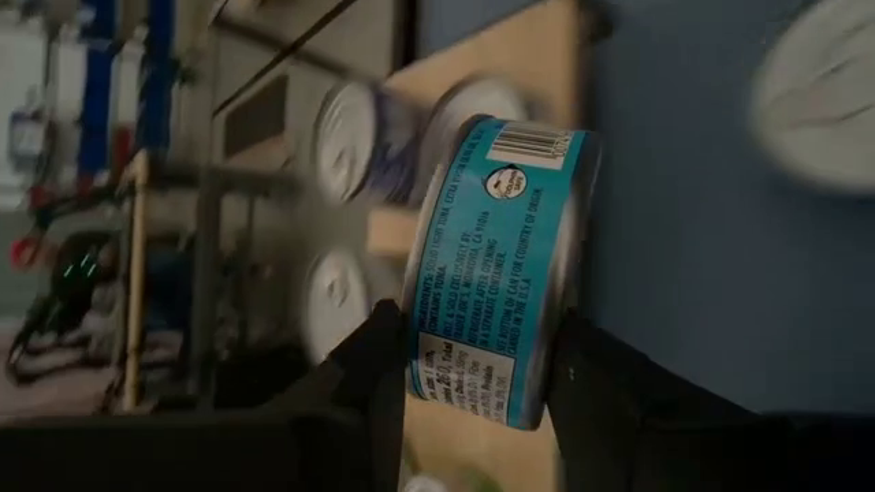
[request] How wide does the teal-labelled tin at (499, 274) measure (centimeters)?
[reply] 3.1 cm.
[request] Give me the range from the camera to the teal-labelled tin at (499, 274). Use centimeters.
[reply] 8.7 cm.
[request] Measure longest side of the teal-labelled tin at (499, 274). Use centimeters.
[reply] 6.7 cm.
